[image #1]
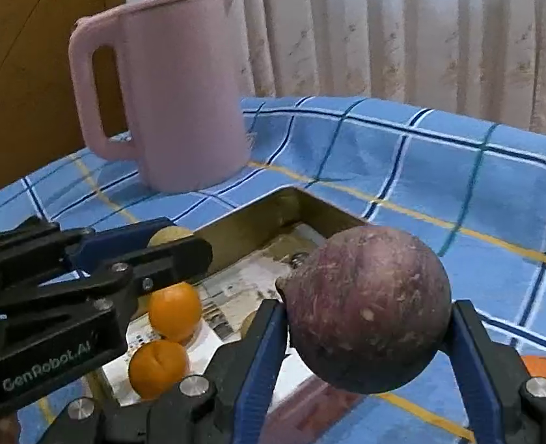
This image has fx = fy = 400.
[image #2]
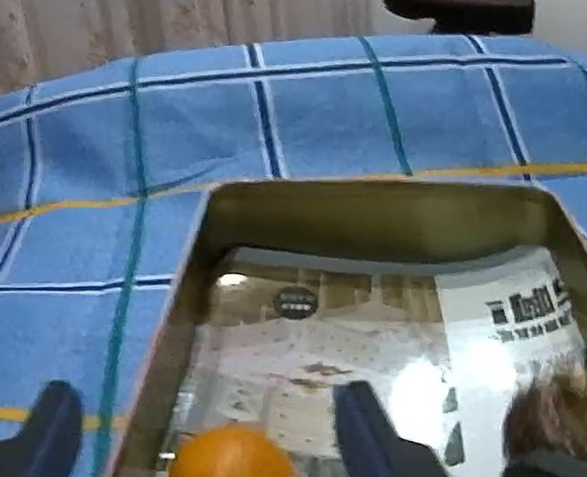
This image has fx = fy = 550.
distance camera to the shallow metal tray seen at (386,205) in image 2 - 23 centimetres.
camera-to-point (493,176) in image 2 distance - 31 centimetres.
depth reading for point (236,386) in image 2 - 19 centimetres.
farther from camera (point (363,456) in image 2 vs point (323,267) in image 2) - Point (323,267) in image 2.
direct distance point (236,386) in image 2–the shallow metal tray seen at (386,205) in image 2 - 10 centimetres.
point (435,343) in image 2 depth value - 21 centimetres.
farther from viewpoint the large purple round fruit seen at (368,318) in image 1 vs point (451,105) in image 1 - Point (451,105) in image 1.
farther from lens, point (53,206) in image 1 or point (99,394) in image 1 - Point (53,206) in image 1.
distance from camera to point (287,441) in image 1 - 17 centimetres.
